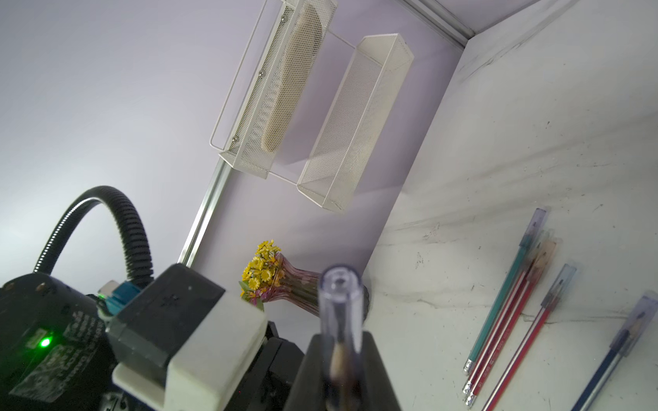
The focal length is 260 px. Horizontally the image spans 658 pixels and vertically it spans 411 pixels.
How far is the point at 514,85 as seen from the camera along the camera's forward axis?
40.6 cm

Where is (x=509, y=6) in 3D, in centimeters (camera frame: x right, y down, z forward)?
(36.7, -37.6, 50.3)

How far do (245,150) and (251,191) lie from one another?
6.82 inches

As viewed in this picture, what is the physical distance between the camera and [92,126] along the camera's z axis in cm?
53.3

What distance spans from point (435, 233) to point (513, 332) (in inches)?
7.75

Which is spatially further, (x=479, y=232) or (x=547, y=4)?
(x=547, y=4)

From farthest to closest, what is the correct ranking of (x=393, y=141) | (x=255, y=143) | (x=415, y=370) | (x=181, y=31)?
1. (x=393, y=141)
2. (x=181, y=31)
3. (x=255, y=143)
4. (x=415, y=370)

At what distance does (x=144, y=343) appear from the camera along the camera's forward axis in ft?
0.293

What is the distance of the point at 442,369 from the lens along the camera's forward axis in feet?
1.142

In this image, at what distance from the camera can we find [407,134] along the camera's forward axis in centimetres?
65.3

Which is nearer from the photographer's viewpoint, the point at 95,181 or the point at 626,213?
the point at 626,213

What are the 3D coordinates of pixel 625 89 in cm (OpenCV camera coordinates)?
(31.4, -11.4, 26.0)

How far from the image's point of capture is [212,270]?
0.631m

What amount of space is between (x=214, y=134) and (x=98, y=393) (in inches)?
19.30

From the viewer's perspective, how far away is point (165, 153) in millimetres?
563

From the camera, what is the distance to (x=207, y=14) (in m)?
0.528

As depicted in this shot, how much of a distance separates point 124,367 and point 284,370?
0.269 ft

